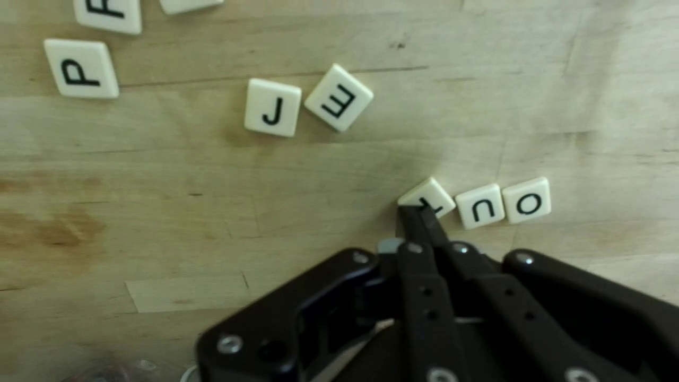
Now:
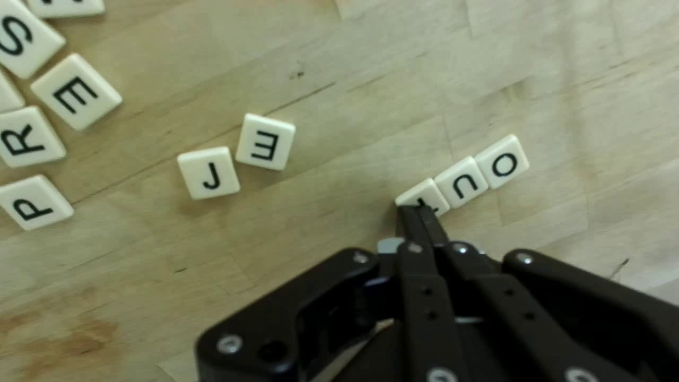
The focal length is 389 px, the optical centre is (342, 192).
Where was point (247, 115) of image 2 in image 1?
[334, 66]
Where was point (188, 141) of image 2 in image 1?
[265, 68]
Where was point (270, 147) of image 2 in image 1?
[343, 105]
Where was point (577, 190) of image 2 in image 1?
[584, 251]
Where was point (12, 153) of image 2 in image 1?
[88, 8]
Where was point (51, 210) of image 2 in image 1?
[98, 83]
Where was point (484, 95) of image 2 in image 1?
[549, 132]
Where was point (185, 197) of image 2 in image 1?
[236, 122]
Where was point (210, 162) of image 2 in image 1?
[279, 97]
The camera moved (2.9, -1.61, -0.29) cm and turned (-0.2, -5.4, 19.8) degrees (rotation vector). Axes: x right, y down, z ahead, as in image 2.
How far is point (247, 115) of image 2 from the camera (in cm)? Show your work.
In image 1: (334, 66)
Lens distortion: small
Corrected for the turn = (334, 66) rotated by (0.2, 5.4, -19.8) degrees = (328, 69)
Shift in x = 328 - 247 = 81 px
Pixels from centre = 328 - 342 = -14 px
Depth = (focal length * move right - pixels from centre * move ahead) / shift = (389 * 2.9 - (-14) * (-0.29)) / 81 = (1128.1 - 4.06) / 81 = 1124.04 / 81 = 13.9 cm
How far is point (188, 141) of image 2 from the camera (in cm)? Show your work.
In image 1: (265, 68)
Lens distortion: small
Corrected for the turn = (265, 68) rotated by (0.2, 5.4, -19.8) degrees = (265, 96)
Shift in x = 265 - 188 = 77 px
Pixels from centre = 265 - 342 = -77 px
Depth = (focal length * move right - pixels from centre * move ahead) / shift = (389 * 2.9 - (-77) * (-0.29)) / 77 = (1128.1 - 22.33) / 77 = 1105.77 / 77 = 14.4 cm
